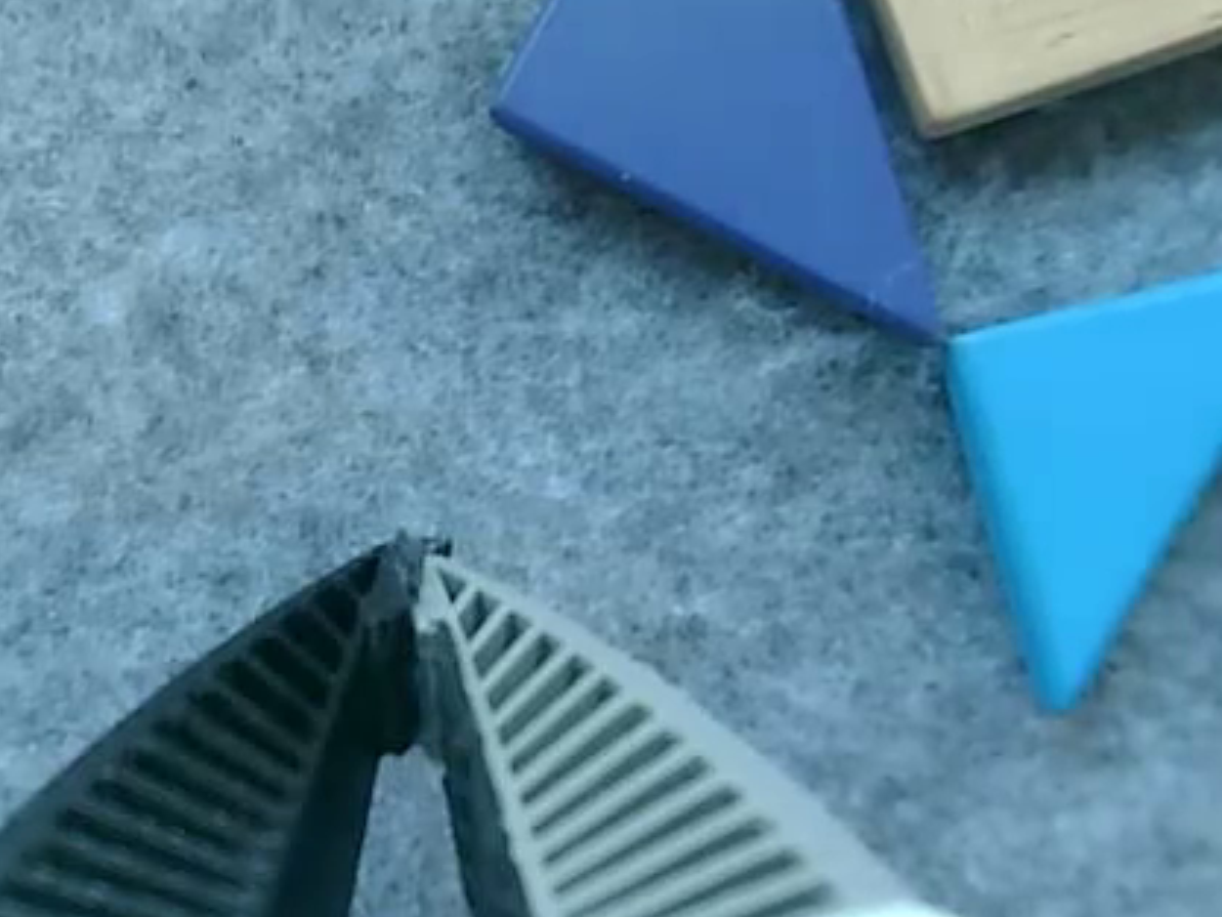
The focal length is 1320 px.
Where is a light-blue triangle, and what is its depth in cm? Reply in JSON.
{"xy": [1106, 411], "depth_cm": 11.4}
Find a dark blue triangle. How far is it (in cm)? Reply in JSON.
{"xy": [687, 65], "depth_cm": 12.2}
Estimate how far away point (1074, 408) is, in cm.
11.5
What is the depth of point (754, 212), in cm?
12.1
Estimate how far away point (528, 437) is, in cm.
13.2
